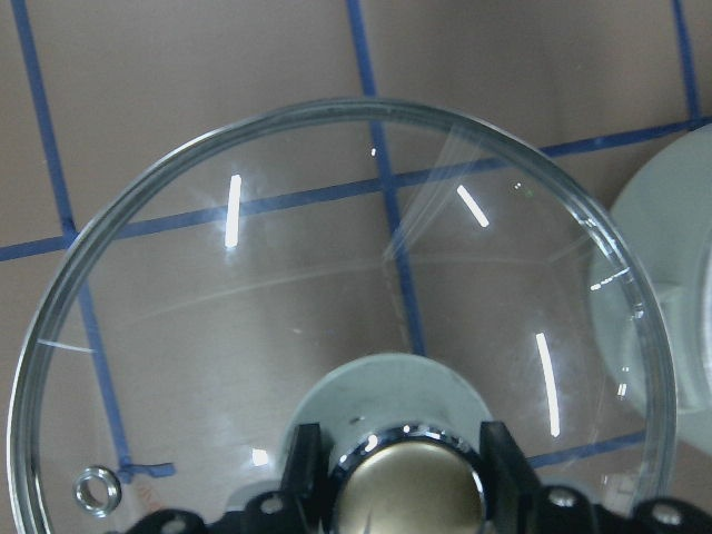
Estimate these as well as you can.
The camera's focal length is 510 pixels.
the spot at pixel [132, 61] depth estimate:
37.3 cm
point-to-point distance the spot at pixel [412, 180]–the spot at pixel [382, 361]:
23.7 cm
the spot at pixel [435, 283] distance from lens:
39.2 cm
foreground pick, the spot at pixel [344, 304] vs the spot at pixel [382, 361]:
the spot at pixel [382, 361]
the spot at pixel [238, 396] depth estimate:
39.3 cm
